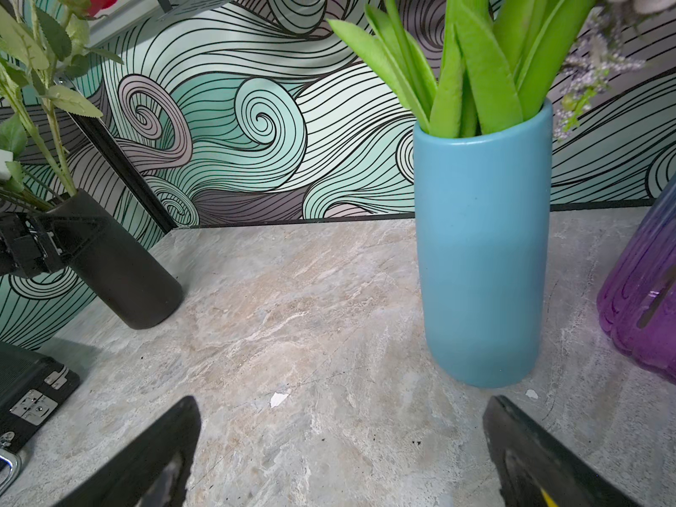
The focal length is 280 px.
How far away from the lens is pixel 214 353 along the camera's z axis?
0.40 m

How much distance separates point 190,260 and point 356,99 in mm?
464

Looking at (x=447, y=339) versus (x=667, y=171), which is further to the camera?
(x=667, y=171)

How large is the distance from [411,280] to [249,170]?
1.368 feet

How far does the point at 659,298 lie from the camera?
21.0cm

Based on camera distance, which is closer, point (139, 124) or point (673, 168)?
point (673, 168)

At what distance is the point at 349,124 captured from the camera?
1.561 ft

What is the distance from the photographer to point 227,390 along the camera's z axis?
348mm

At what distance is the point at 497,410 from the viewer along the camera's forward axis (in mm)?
90

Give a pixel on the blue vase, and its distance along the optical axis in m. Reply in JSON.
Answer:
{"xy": [483, 246], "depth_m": 0.181}

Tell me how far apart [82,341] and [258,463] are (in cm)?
46.2

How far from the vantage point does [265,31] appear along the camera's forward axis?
1.415 ft

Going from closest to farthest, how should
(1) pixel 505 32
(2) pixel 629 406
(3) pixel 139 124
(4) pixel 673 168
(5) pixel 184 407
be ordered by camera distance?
(5) pixel 184 407 < (1) pixel 505 32 < (2) pixel 629 406 < (4) pixel 673 168 < (3) pixel 139 124

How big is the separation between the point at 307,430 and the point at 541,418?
8.19 inches

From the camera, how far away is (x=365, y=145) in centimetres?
49.0

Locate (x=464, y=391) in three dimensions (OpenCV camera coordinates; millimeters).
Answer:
(119, 121, 268)

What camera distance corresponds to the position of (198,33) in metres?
0.47

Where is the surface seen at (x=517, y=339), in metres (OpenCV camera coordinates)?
(0.142, 0.063, 0.226)
